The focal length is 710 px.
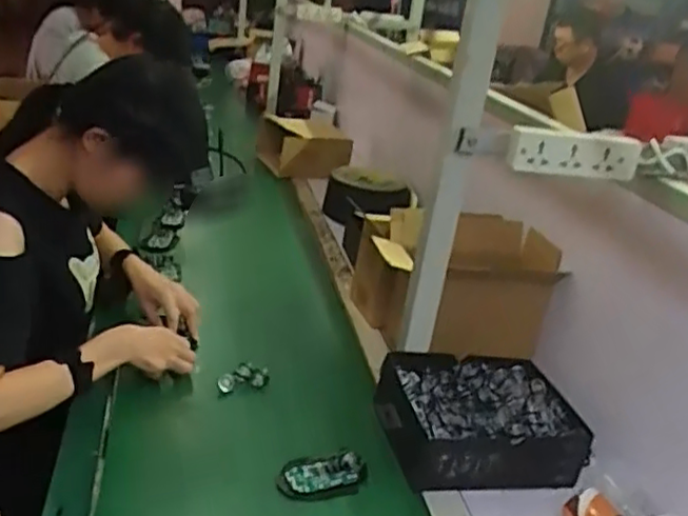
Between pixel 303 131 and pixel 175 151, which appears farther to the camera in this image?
pixel 303 131

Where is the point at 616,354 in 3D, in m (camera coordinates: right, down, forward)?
(0.365, 0.129, 0.967)

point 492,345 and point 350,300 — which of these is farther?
point 350,300

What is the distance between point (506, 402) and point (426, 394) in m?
0.11

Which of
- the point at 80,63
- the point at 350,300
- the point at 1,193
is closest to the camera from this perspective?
the point at 1,193

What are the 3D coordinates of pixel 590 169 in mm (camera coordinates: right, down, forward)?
(311, -112, 910)

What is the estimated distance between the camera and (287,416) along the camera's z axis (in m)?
0.99

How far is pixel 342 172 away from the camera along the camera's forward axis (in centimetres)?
176.7

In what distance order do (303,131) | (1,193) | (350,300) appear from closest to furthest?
(1,193)
(350,300)
(303,131)

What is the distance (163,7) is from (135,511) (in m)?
0.90

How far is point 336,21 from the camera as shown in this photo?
7.477ft

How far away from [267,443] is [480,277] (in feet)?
1.30

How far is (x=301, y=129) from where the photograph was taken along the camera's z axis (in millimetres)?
1962

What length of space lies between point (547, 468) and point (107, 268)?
73.7 cm

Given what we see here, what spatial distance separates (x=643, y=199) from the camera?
36.76 inches

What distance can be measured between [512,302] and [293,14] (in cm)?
152.5

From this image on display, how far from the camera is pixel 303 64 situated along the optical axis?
2435 mm

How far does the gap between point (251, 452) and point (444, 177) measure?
434 millimetres

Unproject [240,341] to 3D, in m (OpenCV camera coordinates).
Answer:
(-0.177, 0.143, 1.200)

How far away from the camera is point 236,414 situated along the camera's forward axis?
0.98 metres

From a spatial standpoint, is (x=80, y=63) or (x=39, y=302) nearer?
(x=39, y=302)

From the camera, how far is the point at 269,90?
2365 mm

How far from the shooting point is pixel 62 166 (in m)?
0.89
